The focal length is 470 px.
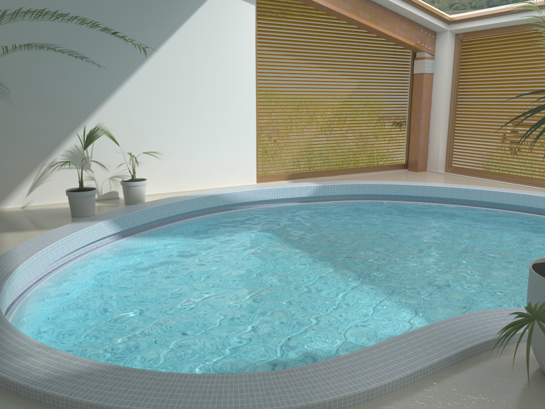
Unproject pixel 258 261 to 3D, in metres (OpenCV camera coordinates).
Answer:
(-0.17, 0.68, 5.59)

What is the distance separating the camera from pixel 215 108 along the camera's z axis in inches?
333

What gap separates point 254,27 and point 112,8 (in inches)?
97.7

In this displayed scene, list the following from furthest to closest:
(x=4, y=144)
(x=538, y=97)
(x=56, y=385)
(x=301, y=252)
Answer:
(x=538, y=97) → (x=4, y=144) → (x=301, y=252) → (x=56, y=385)

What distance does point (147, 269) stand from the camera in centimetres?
534

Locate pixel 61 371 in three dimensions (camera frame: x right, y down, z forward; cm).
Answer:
(-122, 96, 272)

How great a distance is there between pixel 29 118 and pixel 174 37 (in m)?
2.63

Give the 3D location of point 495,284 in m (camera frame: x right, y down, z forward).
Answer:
(2.31, 0.83, 4.89)

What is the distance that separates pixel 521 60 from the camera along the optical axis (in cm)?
920

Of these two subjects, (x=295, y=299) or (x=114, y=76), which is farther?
(x=114, y=76)

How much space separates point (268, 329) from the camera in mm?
3935

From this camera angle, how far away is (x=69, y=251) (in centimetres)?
548

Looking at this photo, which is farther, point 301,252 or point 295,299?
point 301,252

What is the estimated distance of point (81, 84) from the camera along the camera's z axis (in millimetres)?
7294

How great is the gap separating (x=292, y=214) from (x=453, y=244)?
2.65 m

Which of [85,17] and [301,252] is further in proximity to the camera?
[85,17]

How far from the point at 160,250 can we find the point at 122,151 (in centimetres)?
251

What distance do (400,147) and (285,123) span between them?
4.00 metres

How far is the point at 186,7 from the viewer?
7.87 m

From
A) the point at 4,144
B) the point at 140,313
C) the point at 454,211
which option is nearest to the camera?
the point at 140,313

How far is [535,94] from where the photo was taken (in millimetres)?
9060

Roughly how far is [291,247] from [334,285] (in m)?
1.34

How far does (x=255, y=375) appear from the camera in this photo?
2.68 metres
